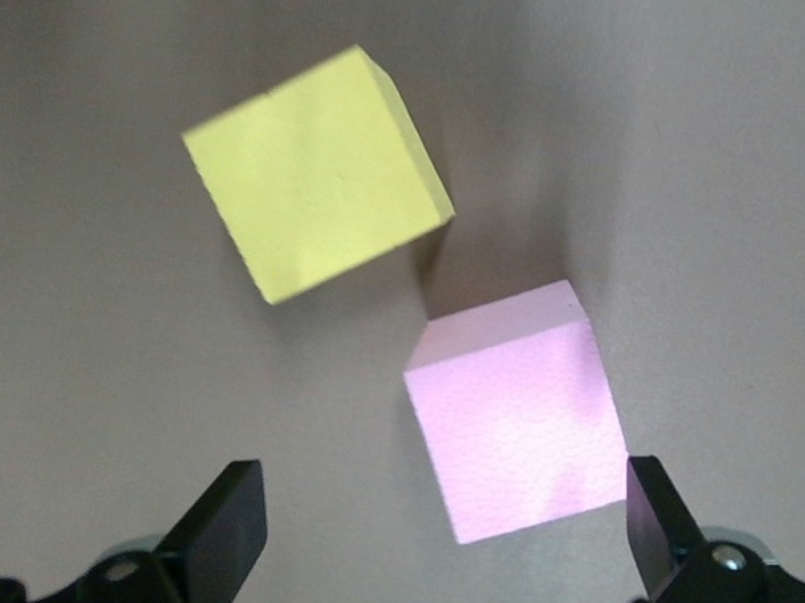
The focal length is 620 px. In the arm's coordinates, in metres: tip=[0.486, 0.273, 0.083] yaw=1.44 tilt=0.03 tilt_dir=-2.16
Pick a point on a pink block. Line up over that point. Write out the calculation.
Pink block: at (519, 431)
Spot straight below the gripper: (454, 427)
Gap right in the picture: about 0.020 m
Gap up in the picture: about -0.002 m
Picture right, in the arm's axes = (cos(yaw), sin(yaw)) = (cos(1.44), sin(1.44)) = (0.130, 0.991)
Picture up, in the arm's axes = (-sin(yaw), cos(yaw)) = (-0.991, 0.130)
Move = gap right * picture right + gap up * picture up = 0.020 * (0.130, 0.991) + (-0.002) * (-0.991, 0.130) = (0.005, 0.020) m
Target = tip + move = (0.486, 0.273) + (0.005, 0.020) = (0.491, 0.293) m
Length of the move = sqrt(0.005^2 + 0.020^2) = 0.021 m
Lined up before moving (within 0.02 m)? 0.021 >= 0.02, so no
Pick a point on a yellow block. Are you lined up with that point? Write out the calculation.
Yellow block: at (314, 172)
Spot straight below the gripper: (454, 427)
Gap right in the picture: about -0.042 m
Gap up in the picture: about 0.078 m
Picture right, in the arm's axes = (cos(yaw), sin(yaw)) = (cos(1.44), sin(1.44)) = (0.130, 0.991)
Picture up, in the arm's axes = (-sin(yaw), cos(yaw)) = (-0.991, 0.130)
Move = gap right * picture right + gap up * picture up = -0.042 * (0.130, 0.991) + 0.078 * (-0.991, 0.130) = (-0.083, -0.031) m
Target = tip + move = (0.486, 0.273) + (-0.083, -0.031) = (0.403, 0.242) m
Length of the move = sqrt((-0.083)^2 + (-0.031)^2) = 0.089 m
Lined up (within 0.02 m)? 0.089 >= 0.02, so no
